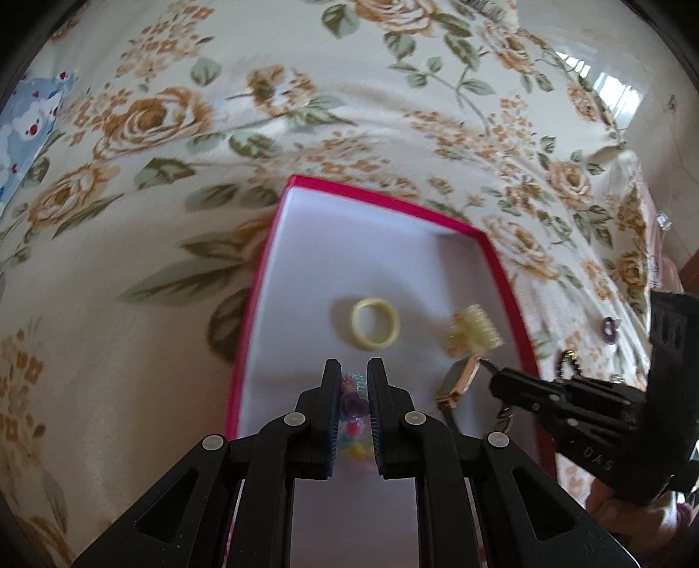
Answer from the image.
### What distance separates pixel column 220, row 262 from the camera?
About 0.186 metres

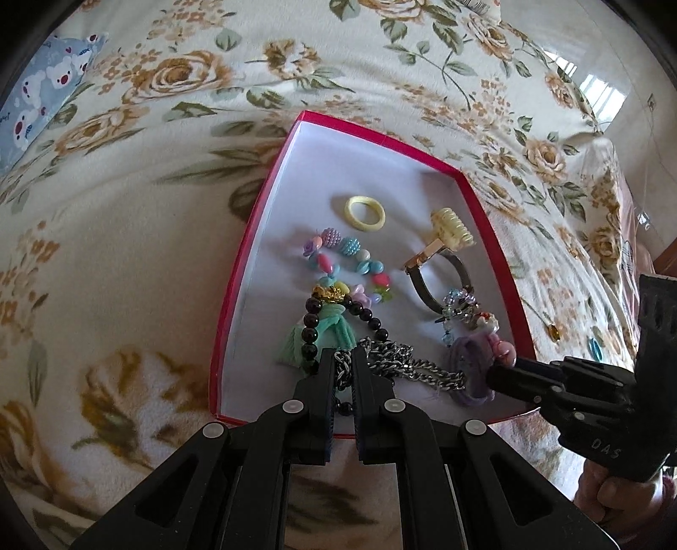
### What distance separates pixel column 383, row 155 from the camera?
About 0.292 metres

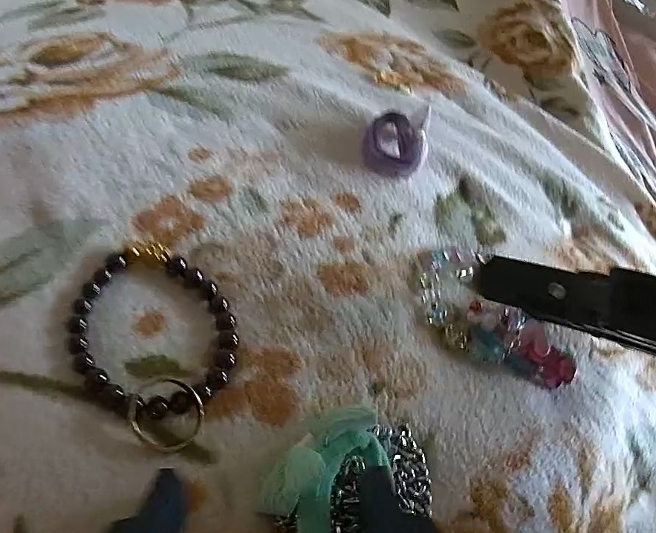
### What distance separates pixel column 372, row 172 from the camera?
About 0.255 metres

